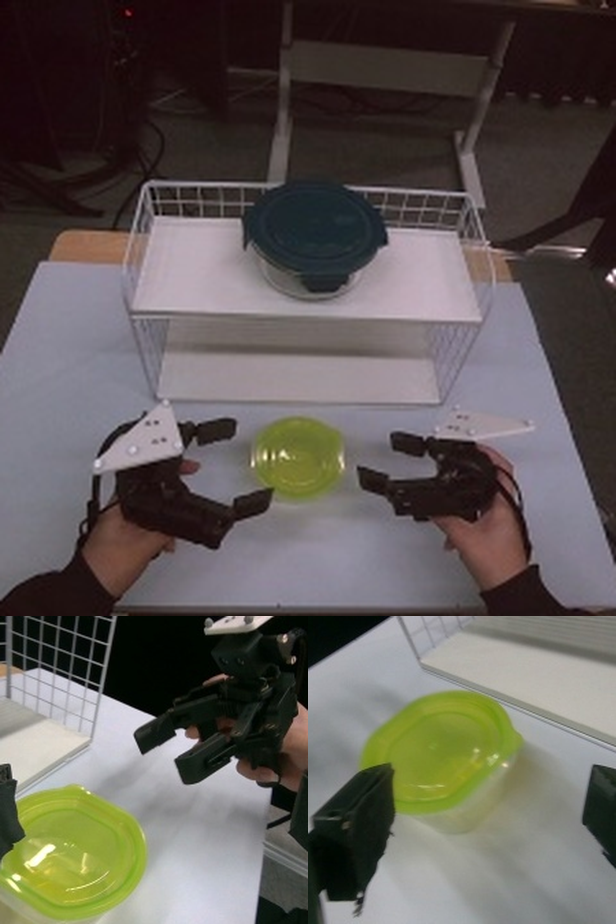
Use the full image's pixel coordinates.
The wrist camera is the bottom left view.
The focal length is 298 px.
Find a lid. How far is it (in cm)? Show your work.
Location: (68, 861)
Opposite edges: (38, 912), (102, 799)
Size in pixels = √((102 − 38)² + (912 − 799)²) = 130 px
Real size ≈ 9.1 cm
Distance from the camera = focal length × real size ÷ size in pixels = 298 × 9.1 ÷ 130 = 20.9 cm
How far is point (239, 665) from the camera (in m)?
0.237
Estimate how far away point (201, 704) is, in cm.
27.2
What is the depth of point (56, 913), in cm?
16.8
